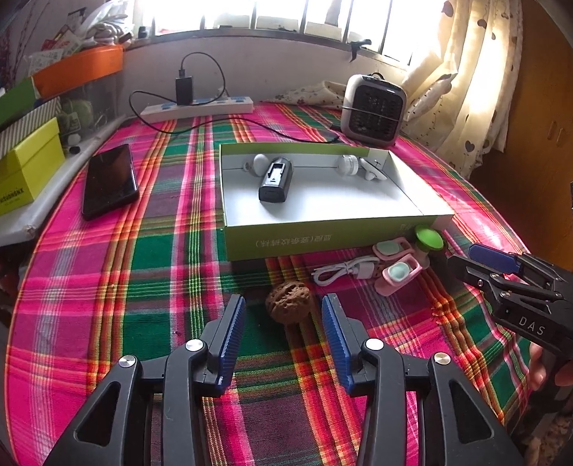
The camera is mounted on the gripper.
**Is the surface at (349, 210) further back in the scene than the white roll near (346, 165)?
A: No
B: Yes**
A

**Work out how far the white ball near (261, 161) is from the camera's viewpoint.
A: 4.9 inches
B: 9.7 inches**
B

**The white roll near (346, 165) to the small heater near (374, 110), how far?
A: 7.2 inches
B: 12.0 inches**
A

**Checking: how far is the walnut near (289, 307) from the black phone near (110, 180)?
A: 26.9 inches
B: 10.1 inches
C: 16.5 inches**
B

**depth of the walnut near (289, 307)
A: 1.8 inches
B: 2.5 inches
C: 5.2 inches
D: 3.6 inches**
C

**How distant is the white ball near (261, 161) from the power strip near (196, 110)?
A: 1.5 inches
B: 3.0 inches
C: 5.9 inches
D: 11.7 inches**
D

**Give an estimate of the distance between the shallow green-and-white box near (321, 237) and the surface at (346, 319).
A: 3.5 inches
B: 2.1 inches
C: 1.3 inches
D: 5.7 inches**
A

